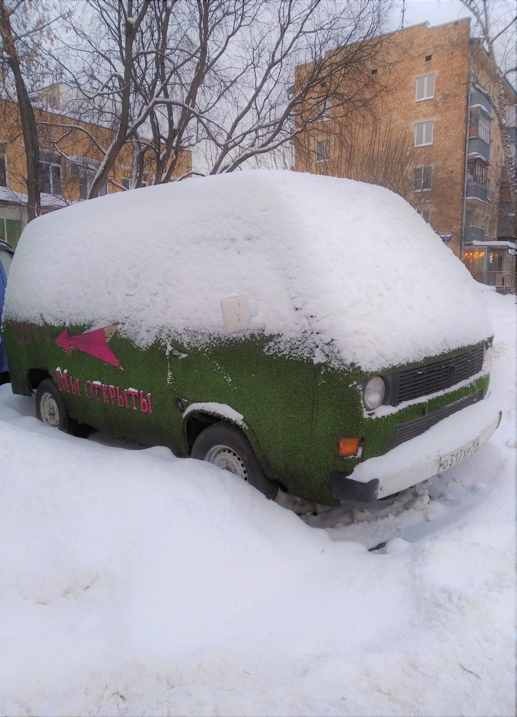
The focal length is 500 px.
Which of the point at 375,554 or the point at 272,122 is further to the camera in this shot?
the point at 272,122

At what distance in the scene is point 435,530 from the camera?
3109mm

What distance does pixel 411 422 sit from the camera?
9.80 ft

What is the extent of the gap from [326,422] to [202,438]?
3.32 ft

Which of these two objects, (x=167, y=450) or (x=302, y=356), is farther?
(x=167, y=450)

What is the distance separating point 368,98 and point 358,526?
39.7ft

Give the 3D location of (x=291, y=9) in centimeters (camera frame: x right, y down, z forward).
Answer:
(79, -838, 1205)

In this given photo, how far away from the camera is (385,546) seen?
2.93 meters

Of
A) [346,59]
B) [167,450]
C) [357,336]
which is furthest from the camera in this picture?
[346,59]

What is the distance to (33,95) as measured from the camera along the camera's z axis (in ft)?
36.7

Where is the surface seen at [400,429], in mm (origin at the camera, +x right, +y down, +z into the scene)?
(829, 416, 2926)

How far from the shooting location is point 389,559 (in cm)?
267

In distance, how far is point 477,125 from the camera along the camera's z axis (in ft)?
101

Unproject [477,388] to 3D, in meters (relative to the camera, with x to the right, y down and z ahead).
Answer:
(1.62, 0.22, 3.71)

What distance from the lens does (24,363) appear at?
5.09m

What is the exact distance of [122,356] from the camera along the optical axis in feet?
12.6

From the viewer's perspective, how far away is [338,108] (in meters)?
13.5

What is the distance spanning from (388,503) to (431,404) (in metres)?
0.84

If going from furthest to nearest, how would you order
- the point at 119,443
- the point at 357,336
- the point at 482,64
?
the point at 482,64, the point at 119,443, the point at 357,336

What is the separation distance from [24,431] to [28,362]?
5.39ft

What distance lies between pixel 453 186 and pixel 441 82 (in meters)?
7.38

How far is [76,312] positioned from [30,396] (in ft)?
4.97
